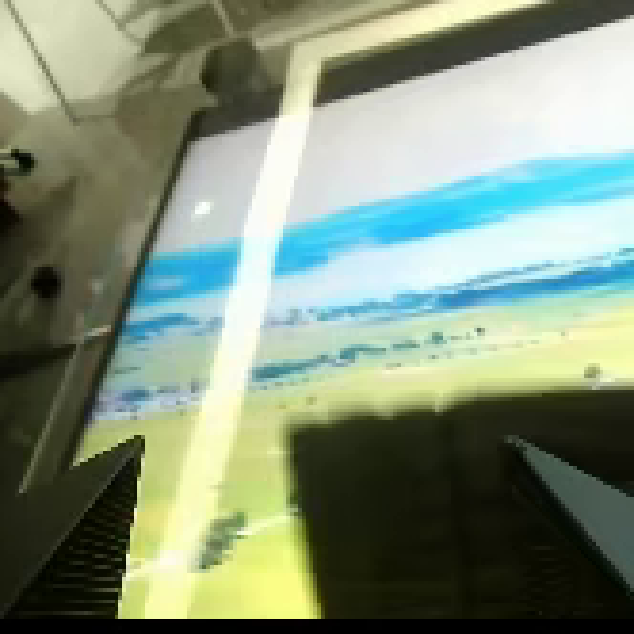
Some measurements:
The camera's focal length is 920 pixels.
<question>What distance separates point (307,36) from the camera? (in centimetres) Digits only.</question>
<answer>73.6</answer>
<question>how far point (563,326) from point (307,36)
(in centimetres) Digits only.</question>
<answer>40.4</answer>
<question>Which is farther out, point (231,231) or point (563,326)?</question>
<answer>point (231,231)</answer>
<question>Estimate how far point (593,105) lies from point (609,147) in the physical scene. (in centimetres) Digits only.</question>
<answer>3.9</answer>
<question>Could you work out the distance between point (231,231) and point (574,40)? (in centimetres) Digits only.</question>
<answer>24.7</answer>
